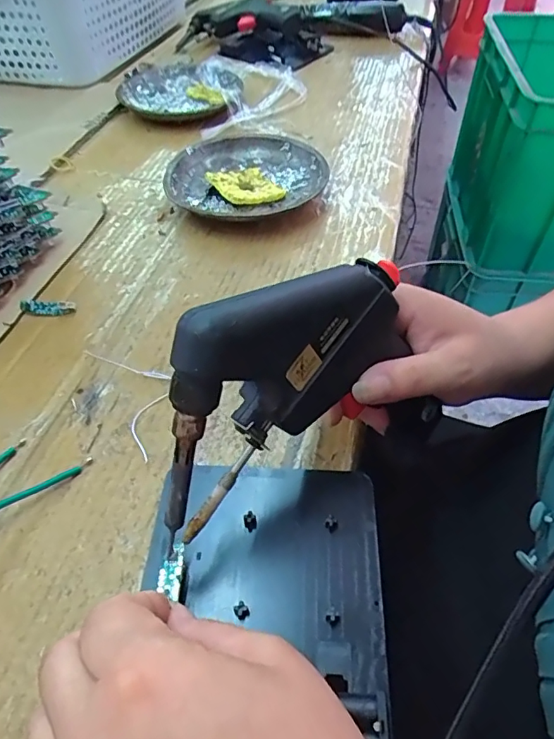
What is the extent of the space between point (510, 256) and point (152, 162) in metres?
0.77

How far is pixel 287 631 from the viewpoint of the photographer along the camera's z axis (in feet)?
0.74

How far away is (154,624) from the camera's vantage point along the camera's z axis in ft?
0.51

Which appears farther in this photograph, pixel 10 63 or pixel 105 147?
pixel 10 63

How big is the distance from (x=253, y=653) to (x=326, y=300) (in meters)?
0.14

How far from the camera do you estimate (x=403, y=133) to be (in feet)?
1.78

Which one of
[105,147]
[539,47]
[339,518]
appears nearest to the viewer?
[339,518]

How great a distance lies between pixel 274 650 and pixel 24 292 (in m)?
0.33

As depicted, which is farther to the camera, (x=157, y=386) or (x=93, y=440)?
(x=157, y=386)

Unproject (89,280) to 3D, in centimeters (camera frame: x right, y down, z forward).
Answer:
(-14.9, -7.1, 39.7)

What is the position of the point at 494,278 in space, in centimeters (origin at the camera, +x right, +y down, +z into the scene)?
(45.6, -19.1, 104.6)

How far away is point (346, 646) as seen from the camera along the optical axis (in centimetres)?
21.8

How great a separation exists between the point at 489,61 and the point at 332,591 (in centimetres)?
112.7

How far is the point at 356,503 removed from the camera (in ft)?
0.87

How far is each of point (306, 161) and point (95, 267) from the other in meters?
0.23

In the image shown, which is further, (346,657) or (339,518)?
(339,518)

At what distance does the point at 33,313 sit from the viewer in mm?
371

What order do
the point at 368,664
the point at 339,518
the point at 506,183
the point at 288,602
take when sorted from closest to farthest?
the point at 368,664
the point at 288,602
the point at 339,518
the point at 506,183

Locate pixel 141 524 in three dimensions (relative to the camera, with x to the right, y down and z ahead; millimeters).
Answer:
(-71, 81, 261)

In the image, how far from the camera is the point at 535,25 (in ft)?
3.45

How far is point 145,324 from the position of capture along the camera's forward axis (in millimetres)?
363

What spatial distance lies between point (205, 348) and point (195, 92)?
1.819 feet

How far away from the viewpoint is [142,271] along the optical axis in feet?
1.33
